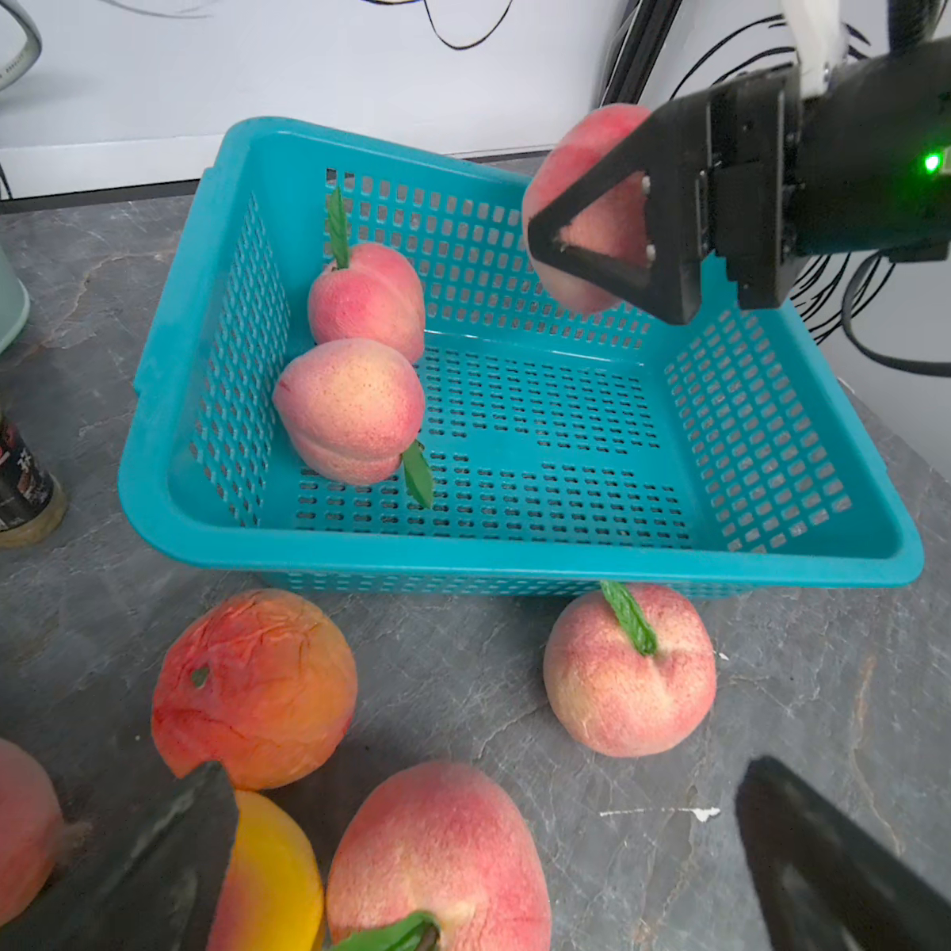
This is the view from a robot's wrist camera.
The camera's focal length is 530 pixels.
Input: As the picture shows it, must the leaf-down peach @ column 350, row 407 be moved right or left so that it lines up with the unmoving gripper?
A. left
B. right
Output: B
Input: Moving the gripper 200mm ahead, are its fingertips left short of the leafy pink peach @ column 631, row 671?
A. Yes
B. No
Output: B
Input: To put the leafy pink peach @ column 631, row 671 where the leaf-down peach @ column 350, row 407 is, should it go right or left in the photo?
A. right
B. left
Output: B
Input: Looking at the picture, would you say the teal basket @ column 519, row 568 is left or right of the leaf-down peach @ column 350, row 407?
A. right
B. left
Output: A
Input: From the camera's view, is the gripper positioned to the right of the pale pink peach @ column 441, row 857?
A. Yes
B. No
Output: A
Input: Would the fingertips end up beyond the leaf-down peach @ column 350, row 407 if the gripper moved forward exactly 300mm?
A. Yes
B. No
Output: A
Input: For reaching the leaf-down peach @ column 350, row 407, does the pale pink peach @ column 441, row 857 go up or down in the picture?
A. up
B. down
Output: A
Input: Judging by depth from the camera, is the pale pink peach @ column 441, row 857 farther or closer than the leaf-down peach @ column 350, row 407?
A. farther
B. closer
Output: B
